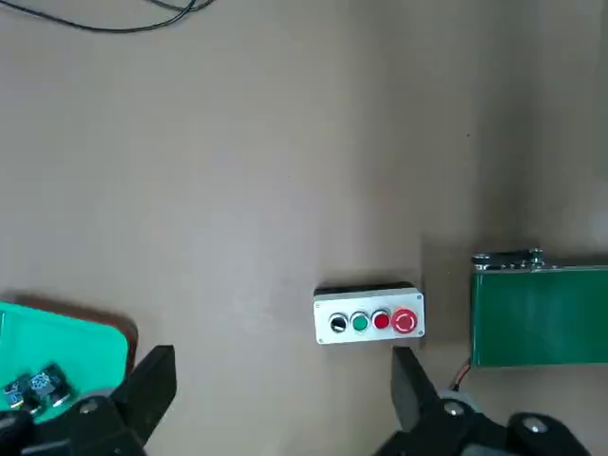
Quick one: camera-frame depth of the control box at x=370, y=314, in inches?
about 22.5 inches

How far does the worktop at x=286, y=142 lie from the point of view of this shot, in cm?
about 60.7 centimeters

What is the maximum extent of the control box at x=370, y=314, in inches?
about 6.8 inches

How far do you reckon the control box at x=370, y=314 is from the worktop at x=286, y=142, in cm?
about 30.7 centimeters

